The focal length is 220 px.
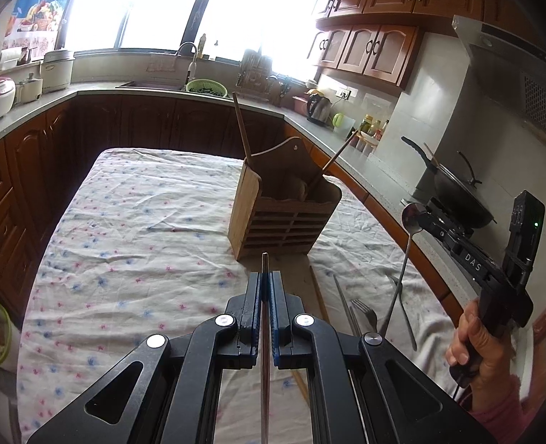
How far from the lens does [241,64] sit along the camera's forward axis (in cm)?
140.5

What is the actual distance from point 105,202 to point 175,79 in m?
1.621

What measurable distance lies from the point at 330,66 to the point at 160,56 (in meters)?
1.341

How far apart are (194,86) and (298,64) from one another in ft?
3.604

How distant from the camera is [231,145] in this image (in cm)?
142.5

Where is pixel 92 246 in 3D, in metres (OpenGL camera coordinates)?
(-0.265, -0.037, -0.246)

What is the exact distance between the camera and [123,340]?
17.7 cm

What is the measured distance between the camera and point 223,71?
1.502 m

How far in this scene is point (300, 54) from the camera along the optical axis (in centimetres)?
169.1

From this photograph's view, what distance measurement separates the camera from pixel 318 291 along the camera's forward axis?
0.340 metres

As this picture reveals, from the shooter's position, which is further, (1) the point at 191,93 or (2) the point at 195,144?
(2) the point at 195,144

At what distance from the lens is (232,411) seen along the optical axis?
0.163m

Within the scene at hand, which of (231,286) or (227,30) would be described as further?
(227,30)

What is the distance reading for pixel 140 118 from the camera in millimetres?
1090

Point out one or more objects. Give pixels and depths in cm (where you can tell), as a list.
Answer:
- cloth [128, 236]: 29.0 cm
- holder [285, 215]: 31.4 cm
- metal chopstick [265, 344]

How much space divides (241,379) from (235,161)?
1.782 ft

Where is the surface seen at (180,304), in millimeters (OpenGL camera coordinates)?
(-114, -102, -246)

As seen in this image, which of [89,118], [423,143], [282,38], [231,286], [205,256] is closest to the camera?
[231,286]
